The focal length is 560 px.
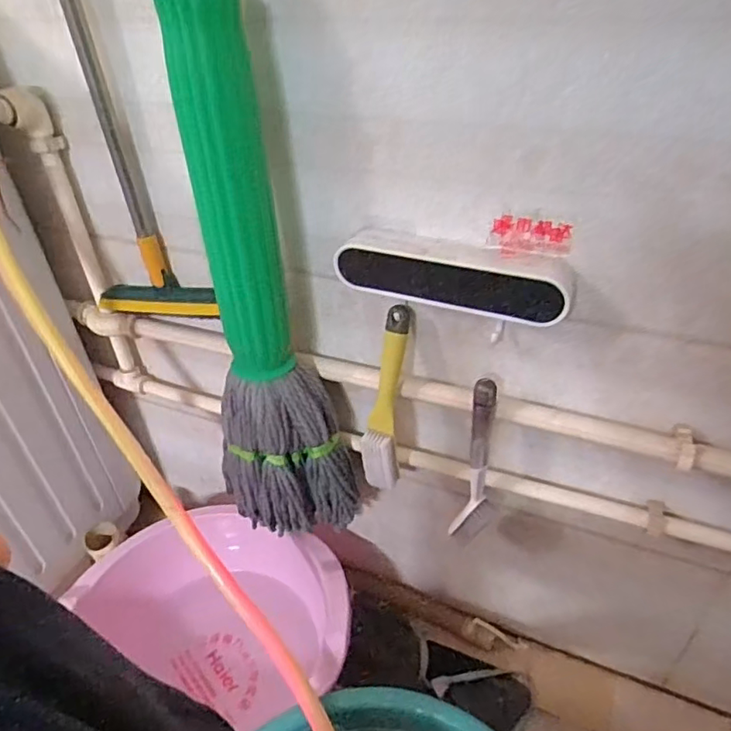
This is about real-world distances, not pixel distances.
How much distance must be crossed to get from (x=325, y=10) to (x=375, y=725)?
735mm

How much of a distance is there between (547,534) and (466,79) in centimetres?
55.0

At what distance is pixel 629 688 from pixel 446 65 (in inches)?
33.85

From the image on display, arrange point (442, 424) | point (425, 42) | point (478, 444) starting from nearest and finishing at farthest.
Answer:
point (425, 42) < point (478, 444) < point (442, 424)

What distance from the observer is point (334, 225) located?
58.4cm

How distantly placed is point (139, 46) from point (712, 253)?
1.895 feet

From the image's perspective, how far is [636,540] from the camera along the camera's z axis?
2.150 ft

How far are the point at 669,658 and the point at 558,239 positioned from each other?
0.637 meters

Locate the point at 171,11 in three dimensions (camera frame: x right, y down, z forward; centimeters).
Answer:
(-15.1, -27.6, 43.8)

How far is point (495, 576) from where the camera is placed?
0.844 meters

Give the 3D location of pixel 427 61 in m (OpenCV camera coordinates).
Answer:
(0.051, -0.250, 0.462)

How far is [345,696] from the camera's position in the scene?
67.8 cm

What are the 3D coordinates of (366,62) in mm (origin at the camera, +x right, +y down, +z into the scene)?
(1, -259, 481)

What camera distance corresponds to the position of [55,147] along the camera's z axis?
669 mm

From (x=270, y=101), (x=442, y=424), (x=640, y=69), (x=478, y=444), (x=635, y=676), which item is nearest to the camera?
(x=640, y=69)

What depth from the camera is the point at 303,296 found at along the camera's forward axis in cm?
67.0

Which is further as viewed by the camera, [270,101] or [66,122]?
[66,122]

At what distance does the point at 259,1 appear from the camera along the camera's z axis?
0.484 metres

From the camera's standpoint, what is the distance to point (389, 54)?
47.0 cm

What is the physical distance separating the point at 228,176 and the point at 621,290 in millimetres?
365

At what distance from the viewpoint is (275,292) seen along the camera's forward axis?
582mm

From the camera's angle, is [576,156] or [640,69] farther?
[576,156]

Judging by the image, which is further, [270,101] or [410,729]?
[410,729]
